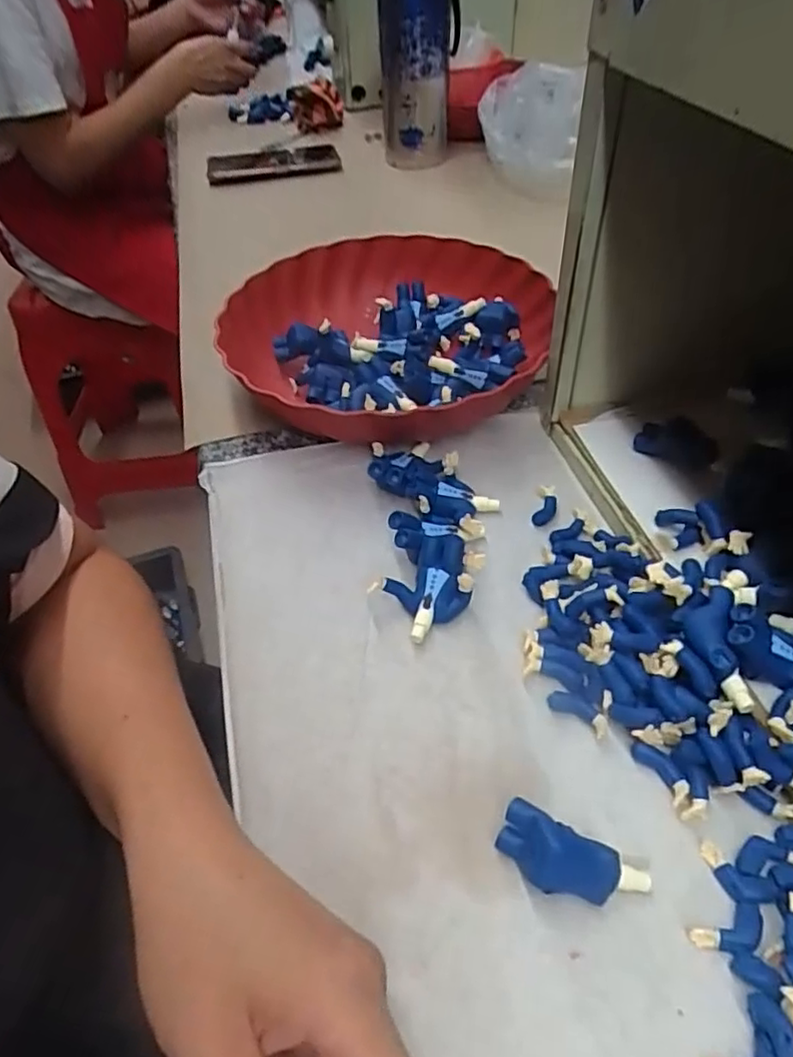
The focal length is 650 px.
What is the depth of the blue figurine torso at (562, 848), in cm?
24.9
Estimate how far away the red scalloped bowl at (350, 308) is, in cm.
48.9
